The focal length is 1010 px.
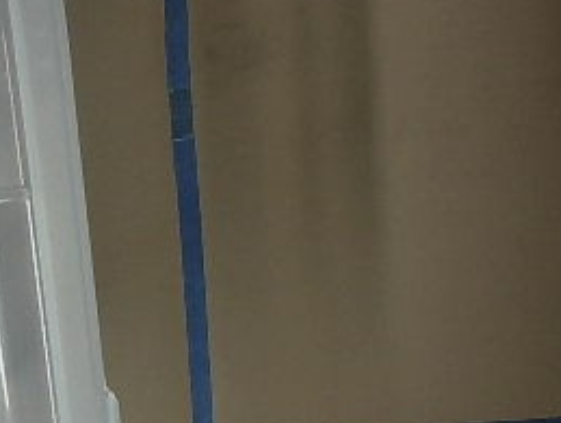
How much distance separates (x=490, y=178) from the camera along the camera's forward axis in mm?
474

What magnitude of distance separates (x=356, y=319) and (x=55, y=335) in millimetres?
219

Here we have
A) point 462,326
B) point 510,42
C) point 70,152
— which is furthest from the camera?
point 462,326

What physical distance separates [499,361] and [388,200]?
9.8 cm

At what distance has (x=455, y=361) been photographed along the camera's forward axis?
0.49 m

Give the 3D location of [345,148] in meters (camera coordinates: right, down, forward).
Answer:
(0.029, -0.028, 0.464)

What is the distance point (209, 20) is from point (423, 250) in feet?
0.48

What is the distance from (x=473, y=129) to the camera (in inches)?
18.42

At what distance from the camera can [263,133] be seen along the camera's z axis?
1.504ft

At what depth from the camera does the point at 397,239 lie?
18.78 inches

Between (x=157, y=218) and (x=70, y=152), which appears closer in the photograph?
(x=70, y=152)

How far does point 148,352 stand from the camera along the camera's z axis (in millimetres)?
478

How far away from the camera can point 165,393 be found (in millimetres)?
484

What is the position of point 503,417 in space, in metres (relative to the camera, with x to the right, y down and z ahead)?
(0.108, 0.100, 0.504)

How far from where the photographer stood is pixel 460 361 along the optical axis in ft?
1.62

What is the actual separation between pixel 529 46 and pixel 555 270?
0.346ft

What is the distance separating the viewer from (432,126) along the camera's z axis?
466 mm

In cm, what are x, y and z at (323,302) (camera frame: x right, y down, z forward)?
(2.0, 4.3, 48.1)

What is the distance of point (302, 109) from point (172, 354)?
131mm

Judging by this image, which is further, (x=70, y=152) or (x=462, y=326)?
(x=462, y=326)

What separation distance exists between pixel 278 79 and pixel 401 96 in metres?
0.06

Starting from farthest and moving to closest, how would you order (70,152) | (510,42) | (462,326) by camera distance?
(462,326), (510,42), (70,152)

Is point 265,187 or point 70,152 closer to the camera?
point 70,152
